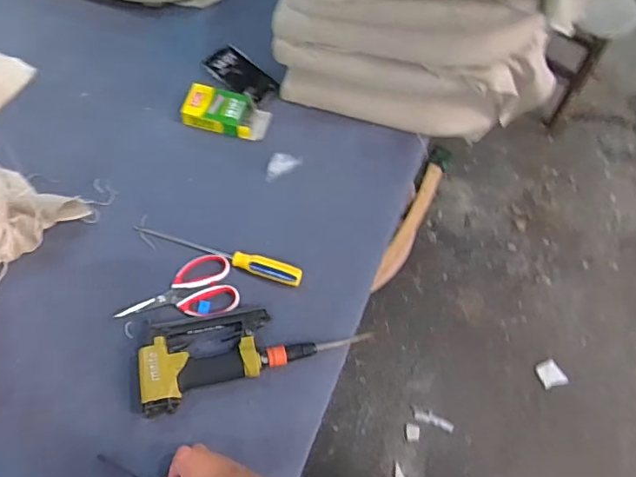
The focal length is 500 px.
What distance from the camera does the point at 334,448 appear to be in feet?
4.549

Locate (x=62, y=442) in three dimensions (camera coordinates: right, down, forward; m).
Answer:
(-0.353, 0.283, 0.672)

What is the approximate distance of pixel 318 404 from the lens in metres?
0.730

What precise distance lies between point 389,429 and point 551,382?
496 mm

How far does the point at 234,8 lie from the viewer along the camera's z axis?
3.562 ft

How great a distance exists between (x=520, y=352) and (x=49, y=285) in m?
1.324

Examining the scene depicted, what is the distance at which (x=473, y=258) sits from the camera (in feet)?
5.721

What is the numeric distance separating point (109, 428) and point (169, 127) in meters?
0.534

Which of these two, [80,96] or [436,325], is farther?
[436,325]

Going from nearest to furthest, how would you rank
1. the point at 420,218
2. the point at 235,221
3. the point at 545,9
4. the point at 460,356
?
the point at 545,9 → the point at 235,221 → the point at 420,218 → the point at 460,356

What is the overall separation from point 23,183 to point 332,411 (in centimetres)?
101.2

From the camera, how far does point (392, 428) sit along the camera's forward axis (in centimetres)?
143.1

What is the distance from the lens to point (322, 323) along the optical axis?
79.5 cm

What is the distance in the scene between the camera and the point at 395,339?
157.3 cm

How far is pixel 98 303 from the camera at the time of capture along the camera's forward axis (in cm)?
76.5

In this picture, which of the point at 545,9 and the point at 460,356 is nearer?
the point at 545,9

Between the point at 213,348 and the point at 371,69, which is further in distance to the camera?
the point at 371,69

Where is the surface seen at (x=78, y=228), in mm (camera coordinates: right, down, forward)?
(-402, -17, 815)

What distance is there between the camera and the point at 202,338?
0.735m

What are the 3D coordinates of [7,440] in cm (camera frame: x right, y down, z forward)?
(-42.9, 27.9, 66.6)

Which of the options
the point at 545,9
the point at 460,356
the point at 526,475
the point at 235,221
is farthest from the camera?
the point at 460,356

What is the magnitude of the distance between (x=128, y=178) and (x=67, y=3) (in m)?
0.466

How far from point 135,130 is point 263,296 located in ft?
1.334
